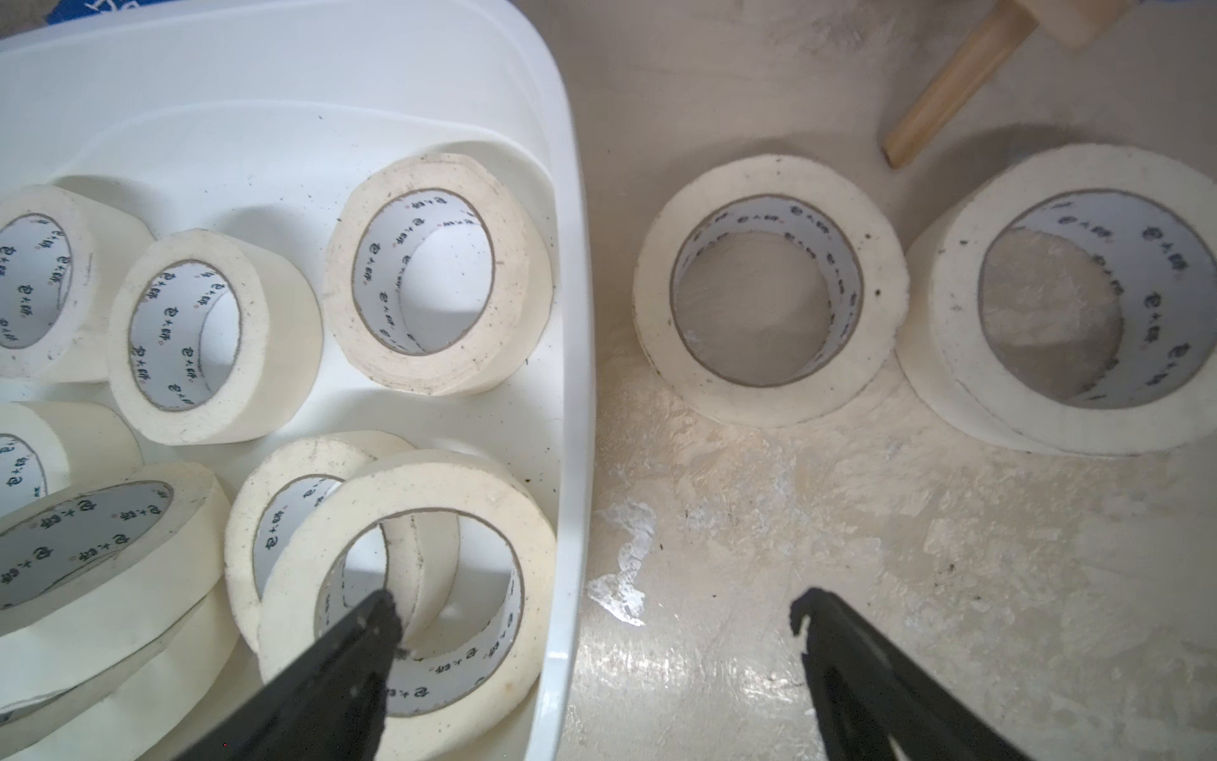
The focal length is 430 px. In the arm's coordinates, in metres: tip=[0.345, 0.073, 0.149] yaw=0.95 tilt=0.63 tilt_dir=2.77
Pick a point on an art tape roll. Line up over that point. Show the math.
Art tape roll: at (788, 196)
Spot straight below the gripper: (648, 519)
Gap right in the picture ≈ 0.067 m
Gap up in the picture ≈ 0.139 m
Picture right, in the arm's axes = (cos(yaw), sin(yaw)) = (cos(0.95), sin(0.95)) = (0.582, 0.813)
Picture up, in the arm's axes = (-sin(yaw), cos(yaw)) = (-0.813, 0.582)
Move = gap right · picture right + gap up · picture up = 0.067 · (0.582, 0.813) + 0.139 · (-0.813, 0.582) = (-0.074, 0.135) m
Goal = tip + move = (0.345, 0.073) + (-0.074, 0.135) = (0.271, 0.208) m
Length of the move = √((-0.074)² + 0.135²) = 0.154 m
Lined up before the move (within 0.02 m)? 0.154 ≥ 0.02, so no
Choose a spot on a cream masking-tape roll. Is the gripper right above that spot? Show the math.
Cream masking-tape roll: at (179, 350)
Spot straight below the gripper: (648, 519)
Gap right in the picture ≈ -0.296 m
Gap up in the picture ≈ 0.089 m
Picture right, in the arm's axes = (cos(yaw), sin(yaw)) = (cos(0.95), sin(0.95)) = (0.582, 0.813)
Picture up, in the arm's axes = (-sin(yaw), cos(yaw)) = (-0.813, 0.582)
Move = gap right · picture right + gap up · picture up = -0.296 · (0.582, 0.813) + 0.089 · (-0.813, 0.582) = (-0.245, -0.189) m
Goal = tip + move = (0.345, 0.073) + (-0.245, -0.189) = (0.100, -0.116) m
Length of the move = √((-0.245)² + (-0.189)²) = 0.309 m
Lined up (within 0.02 m)? 0.309 ≥ 0.02, so no
